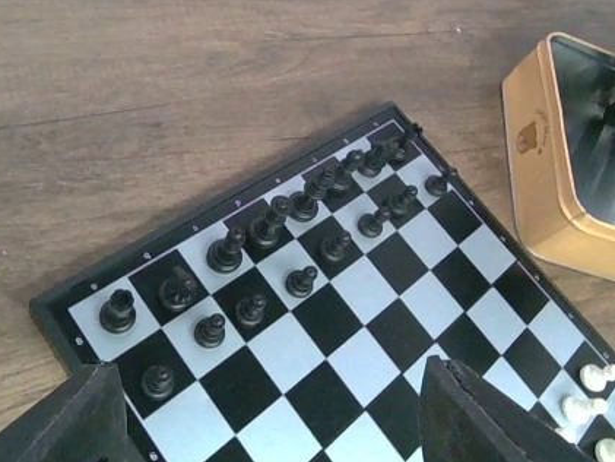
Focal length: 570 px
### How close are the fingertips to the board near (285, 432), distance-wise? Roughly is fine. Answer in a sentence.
Measured at the fingertips, my distance to the board near (285, 432) is 20 cm.

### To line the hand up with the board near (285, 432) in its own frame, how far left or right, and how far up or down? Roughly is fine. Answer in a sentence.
The in-plane displacement from the gripper axis to the board near (285, 432) amounts to 1 cm right and 16 cm down.

